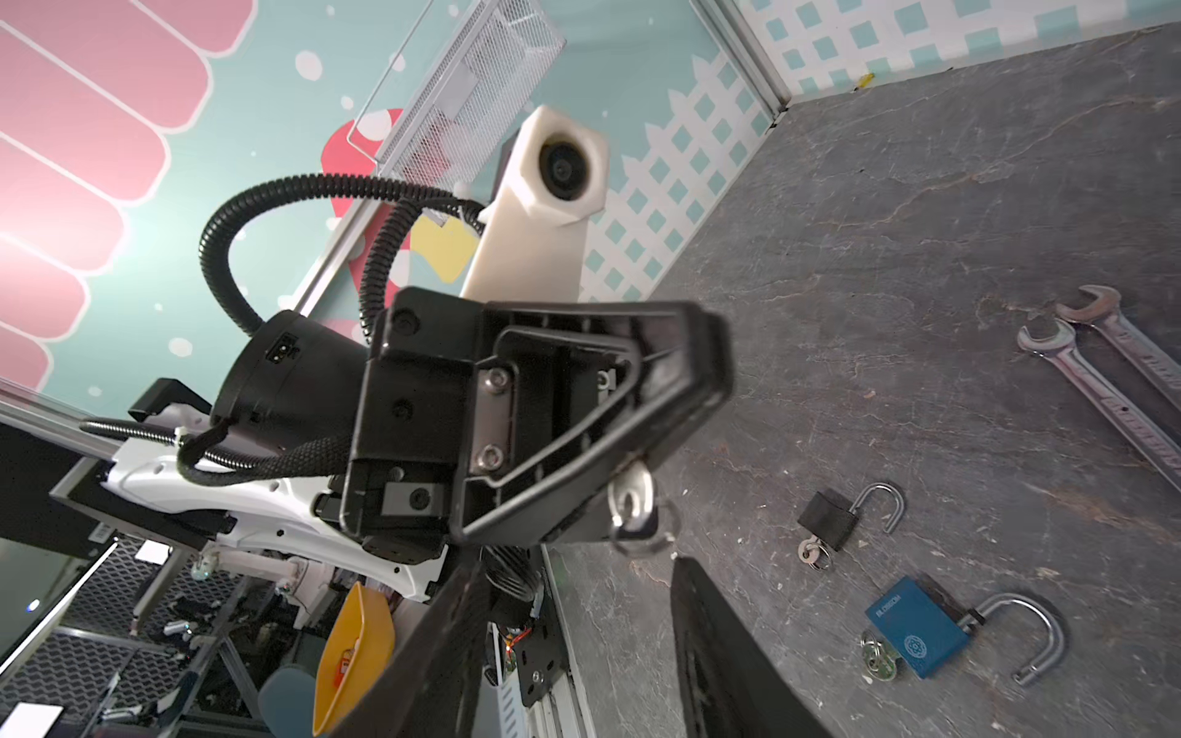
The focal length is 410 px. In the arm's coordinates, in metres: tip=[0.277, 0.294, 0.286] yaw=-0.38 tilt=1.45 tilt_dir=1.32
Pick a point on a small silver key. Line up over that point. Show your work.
Small silver key: pixel (629, 505)
Spot straight below the gripper: below the image
Error right in the image ≈ 0.020 m
Error up in the image ≈ 0.010 m
Image right, in the arm's axes = (cos(yaw), sin(yaw)) = (cos(-0.38), sin(-0.38)) = (0.929, -0.371)
Image up, in the arm's axes = (-sin(yaw), cos(yaw)) = (0.371, 0.929)
Move = error right × image right + error up × image up = 0.020 × (0.929, -0.371) + 0.010 × (0.371, 0.929) = (0.022, 0.002) m
Target = tip + move = (0.277, 0.294) + (0.022, 0.002) = (0.299, 0.296) m
Length of the move = √(0.022² + 0.002²) = 0.022 m
Lined up already (within 0.02 m)? 0.022 ≥ 0.02, so no
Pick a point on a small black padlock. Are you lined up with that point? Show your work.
Small black padlock: pixel (828, 514)
Spot straight below the gripper: below the image
Error right in the image ≈ 0.000 m
Error up in the image ≈ 0.131 m
Image right, in the arm's axes = (cos(yaw), sin(yaw)) = (cos(-0.38), sin(-0.38)) = (0.929, -0.371)
Image up, in the arm's axes = (-sin(yaw), cos(yaw)) = (0.371, 0.929)
Move = error right × image right + error up × image up = 0.000 × (0.929, -0.371) + 0.131 × (0.371, 0.929) = (0.049, 0.122) m
Target = tip + move = (0.277, 0.294) + (0.049, 0.122) = (0.326, 0.416) m
Length of the move = √(0.049² + 0.122²) = 0.131 m
Lined up (within 0.02 m)? 0.131 ≥ 0.02, so no
